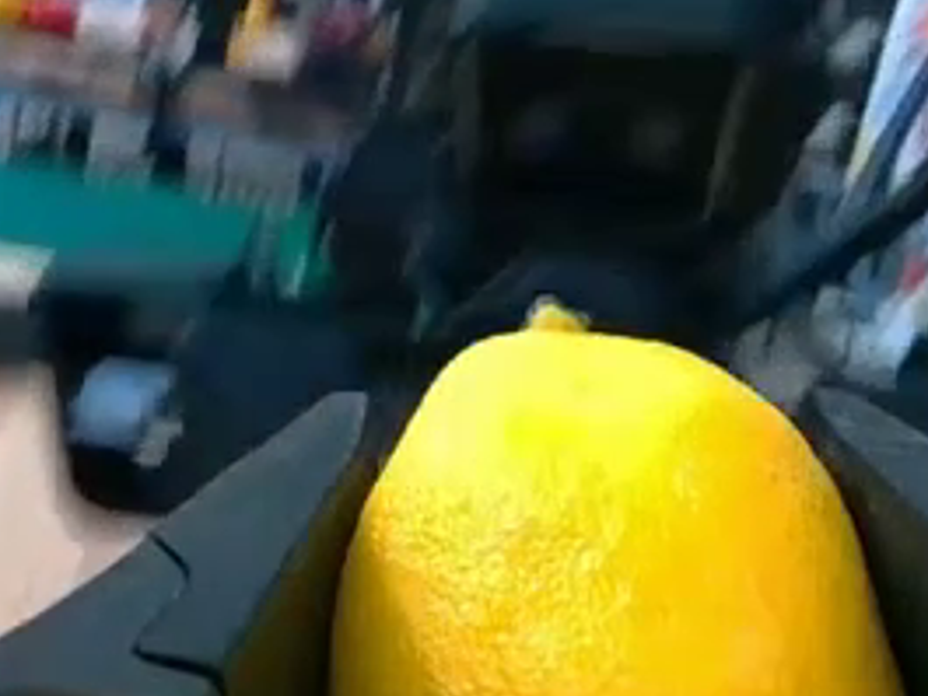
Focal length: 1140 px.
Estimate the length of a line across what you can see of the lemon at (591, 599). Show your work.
Physical size ≈ 3.8 cm
Edges: (341, 599), (870, 599)
Size in the image = 870 − 341 = 529 px
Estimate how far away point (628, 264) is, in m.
0.20
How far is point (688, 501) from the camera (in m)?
0.08
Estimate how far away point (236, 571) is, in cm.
6.8
